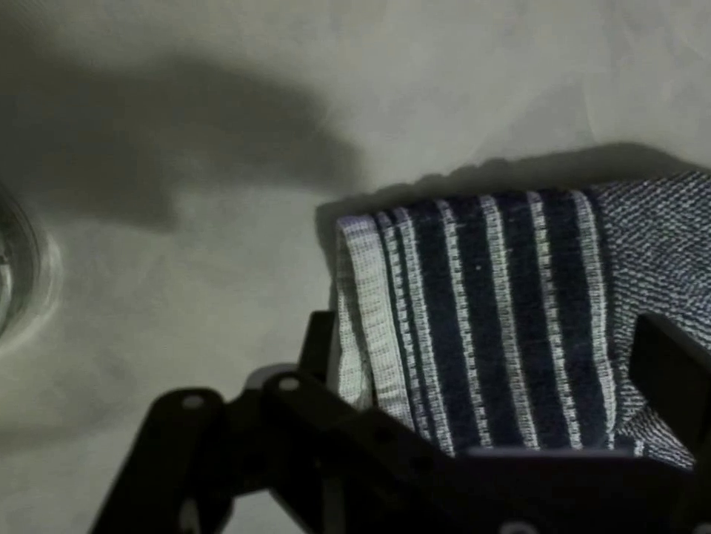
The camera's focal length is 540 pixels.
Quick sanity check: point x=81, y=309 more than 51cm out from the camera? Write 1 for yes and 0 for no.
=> 0
